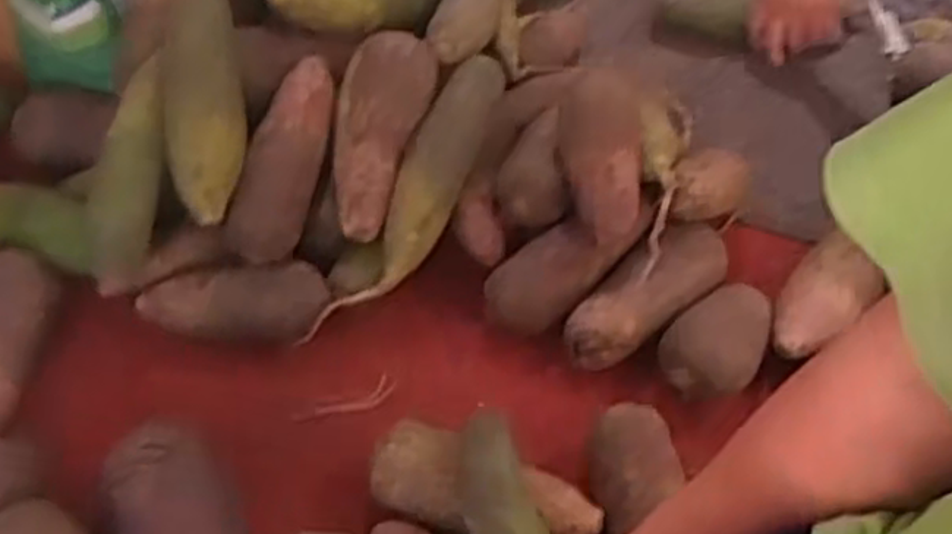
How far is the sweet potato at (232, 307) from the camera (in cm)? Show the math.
Edges: (137, 313), (331, 300)
Real size ≈ 16.0 cm
Size in pixels = sqrt((331 - 137)^2 + (313 - 300)^2) = 194 px
Focal length ≈ 1020 px
Distance from the camera = focal length * real size / size in pixels = 1020 * 16.0 / 194 = 84.1 cm
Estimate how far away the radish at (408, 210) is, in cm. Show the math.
Edges: (493, 57), (366, 302)
Real size ≈ 22.6 cm
Size in pixels = sqrt((493 - 366)^2 + (302 - 57)^2) = 276 px
Distance from the camera = focal length * real size / size in pixels = 1020 * 22.6 / 276 = 83.5 cm
